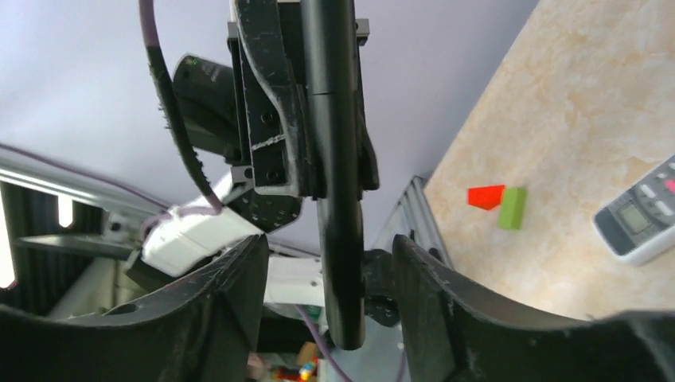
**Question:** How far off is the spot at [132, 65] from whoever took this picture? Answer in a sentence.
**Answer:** The camera depth at the spot at [132, 65] is 60.6 cm.

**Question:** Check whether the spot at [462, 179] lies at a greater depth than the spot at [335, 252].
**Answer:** yes

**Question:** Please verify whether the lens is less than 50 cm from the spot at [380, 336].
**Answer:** no

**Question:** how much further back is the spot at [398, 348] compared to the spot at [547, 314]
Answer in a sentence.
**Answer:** Along the depth axis, the spot at [398, 348] lies beyond the spot at [547, 314] by 51.0 cm.

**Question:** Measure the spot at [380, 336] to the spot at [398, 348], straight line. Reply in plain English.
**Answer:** Straight-line distance, the spot at [380, 336] to the spot at [398, 348]: 8.7 cm.

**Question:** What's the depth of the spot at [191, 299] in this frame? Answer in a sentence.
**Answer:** The distance from the camera to the spot at [191, 299] is 7.8 cm.

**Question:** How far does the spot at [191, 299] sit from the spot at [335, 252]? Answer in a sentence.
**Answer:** The 3D distance between the spot at [335, 252] and the spot at [191, 299] comes to 4.8 cm.

